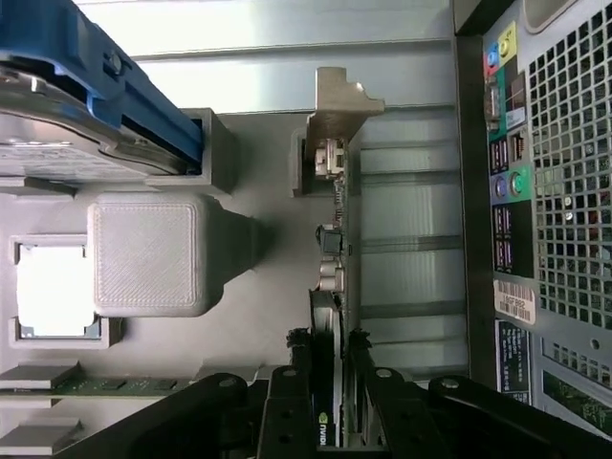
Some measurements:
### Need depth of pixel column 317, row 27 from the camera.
22.7 centimeters.

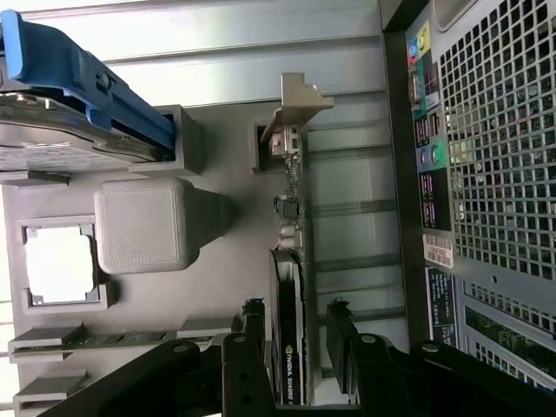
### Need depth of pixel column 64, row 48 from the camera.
9.3 centimeters.

